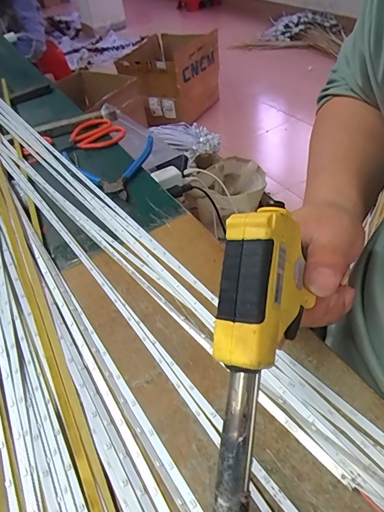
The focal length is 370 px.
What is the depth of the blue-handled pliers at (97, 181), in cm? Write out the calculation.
Edge pixels: (61, 154), (153, 139)
Real size parallel to the image plane ~ 12.7 cm
Size in the image = sqrt((153 - 61)**2 + (154 - 139)**2) = 93 px
Distance = focal length * real size / size in the image = 370 * 12.7 / 93 = 50.5 cm
